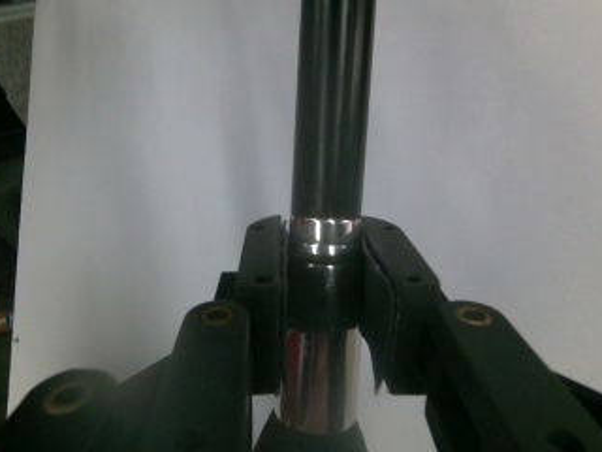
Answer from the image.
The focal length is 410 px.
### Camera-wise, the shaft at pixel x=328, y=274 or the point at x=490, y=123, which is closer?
the shaft at pixel x=328, y=274

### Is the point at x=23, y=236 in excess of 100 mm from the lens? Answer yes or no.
yes

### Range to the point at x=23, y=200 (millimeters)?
~203 mm

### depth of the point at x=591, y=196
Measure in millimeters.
~205 mm

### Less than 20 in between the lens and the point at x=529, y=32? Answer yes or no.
yes

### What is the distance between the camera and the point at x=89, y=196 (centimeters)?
~20.3 cm

